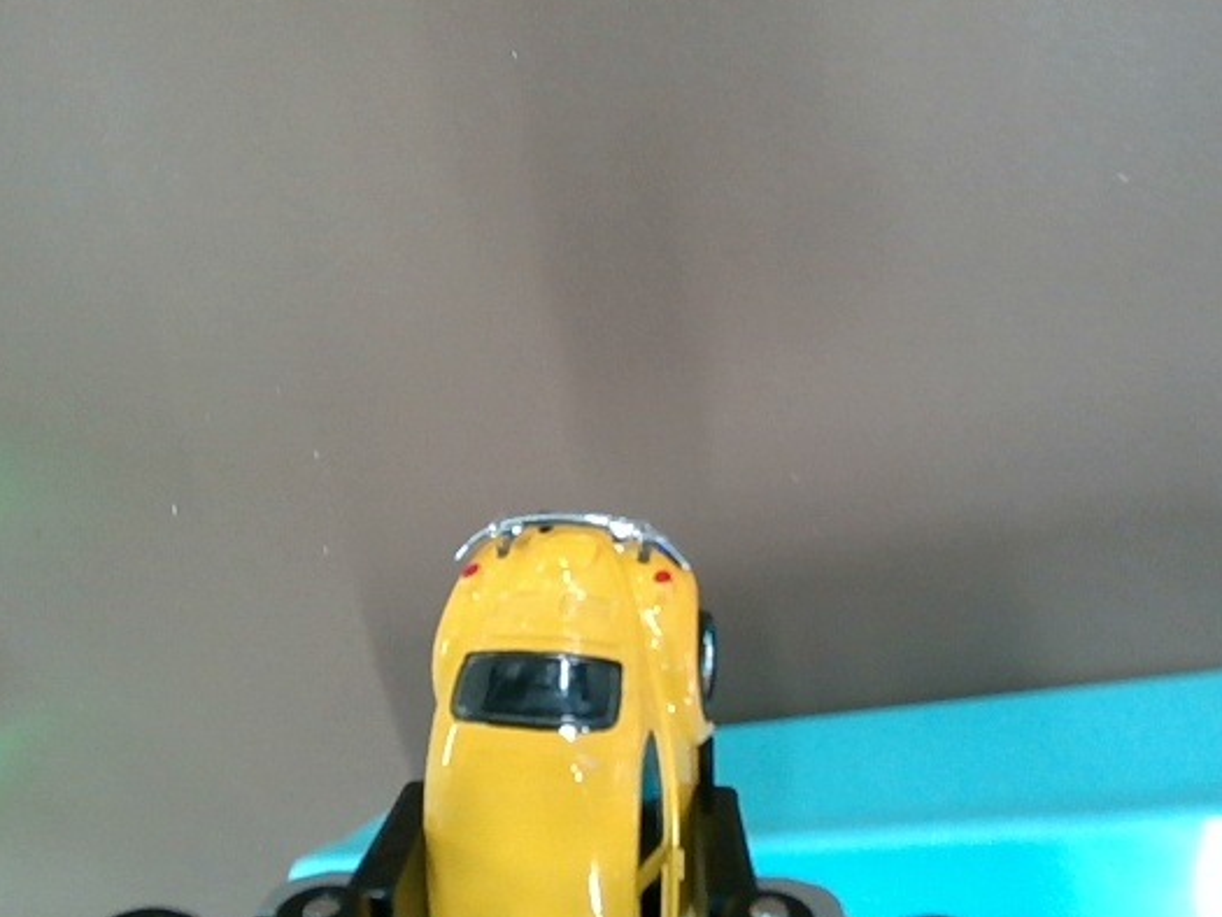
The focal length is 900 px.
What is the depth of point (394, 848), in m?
0.134
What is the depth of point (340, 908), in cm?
11.6
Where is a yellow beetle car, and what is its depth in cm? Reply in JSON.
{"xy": [573, 657], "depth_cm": 13.4}
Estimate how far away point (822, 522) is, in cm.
31.3
